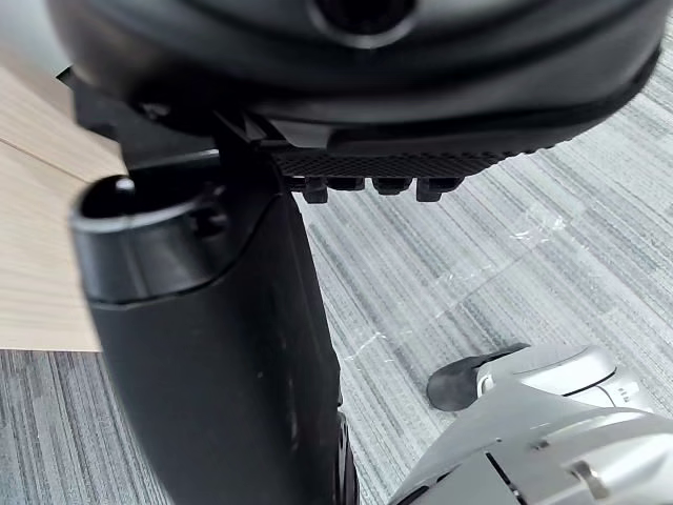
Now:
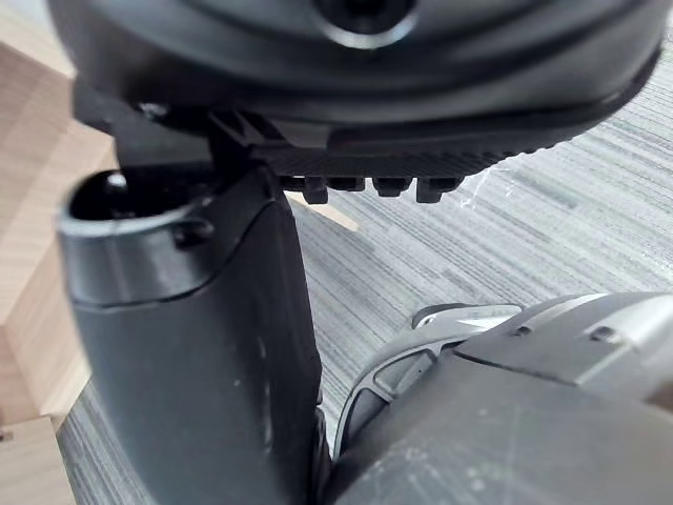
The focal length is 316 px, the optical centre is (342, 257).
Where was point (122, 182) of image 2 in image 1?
on the gripper
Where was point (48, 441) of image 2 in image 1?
out of view
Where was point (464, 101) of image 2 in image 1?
on the gripper
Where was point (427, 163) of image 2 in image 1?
on the gripper
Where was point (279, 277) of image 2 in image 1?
on the gripper
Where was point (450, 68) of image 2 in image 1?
on the gripper
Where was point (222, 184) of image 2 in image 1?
on the gripper
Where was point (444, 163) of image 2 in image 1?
on the gripper
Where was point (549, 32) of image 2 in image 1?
on the gripper
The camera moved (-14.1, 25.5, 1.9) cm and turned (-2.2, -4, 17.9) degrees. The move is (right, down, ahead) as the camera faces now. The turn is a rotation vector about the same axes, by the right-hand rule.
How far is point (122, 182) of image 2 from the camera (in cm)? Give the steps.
Match in image 1: it moves with the camera, so can't triangulate
Depth ≈ 5.3 cm
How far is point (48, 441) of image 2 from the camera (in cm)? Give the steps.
Match in image 1: out of view, so can't triangulate
Depth ≈ 81.7 cm
